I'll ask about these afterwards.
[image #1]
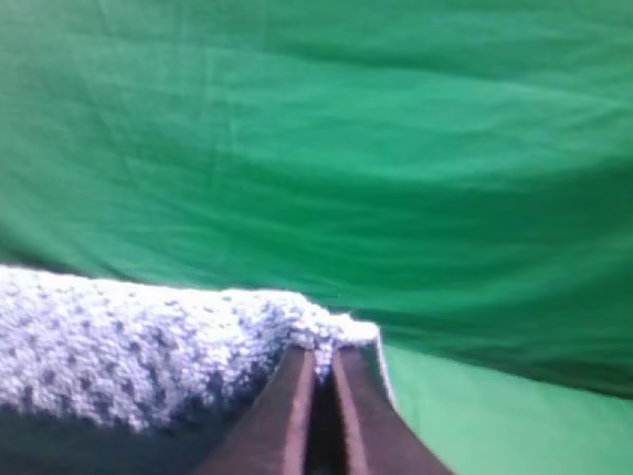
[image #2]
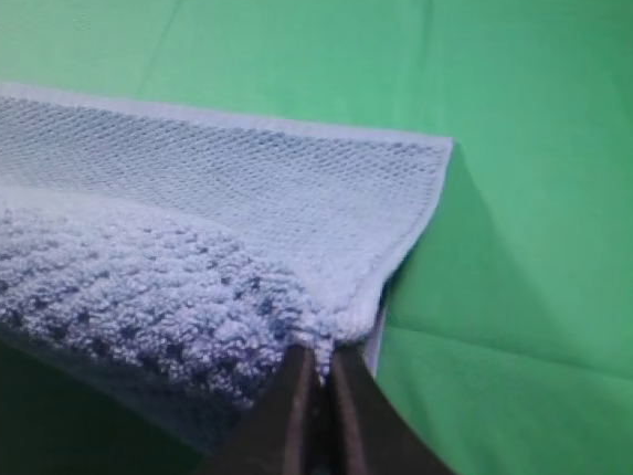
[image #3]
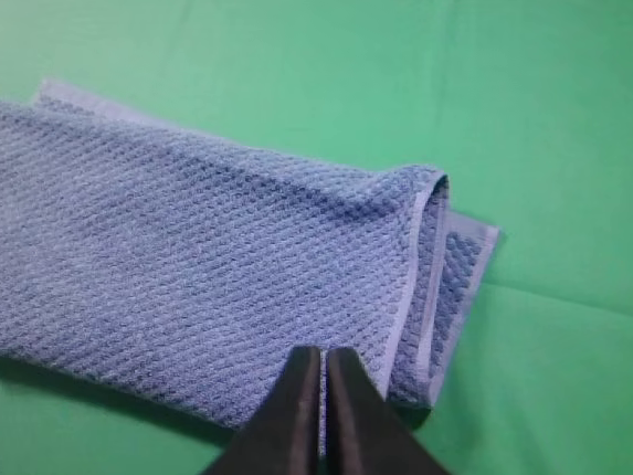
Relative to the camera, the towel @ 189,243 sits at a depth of 486 millimetres.
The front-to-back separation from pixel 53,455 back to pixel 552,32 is 107 millimetres.
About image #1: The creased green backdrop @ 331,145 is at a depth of 596 millimetres.
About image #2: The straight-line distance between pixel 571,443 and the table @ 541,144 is 226 millimetres.
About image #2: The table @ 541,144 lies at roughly 519 millimetres from the camera.
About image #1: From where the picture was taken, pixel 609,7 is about 437 millimetres away.
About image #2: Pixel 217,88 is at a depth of 586 millimetres.
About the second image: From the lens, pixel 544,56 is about 564 millimetres away.
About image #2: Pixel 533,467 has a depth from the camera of 402 millimetres.
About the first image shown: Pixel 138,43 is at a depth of 581 millimetres.
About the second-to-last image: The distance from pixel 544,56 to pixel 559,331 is 245 millimetres.
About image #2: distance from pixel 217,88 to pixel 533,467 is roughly 389 millimetres
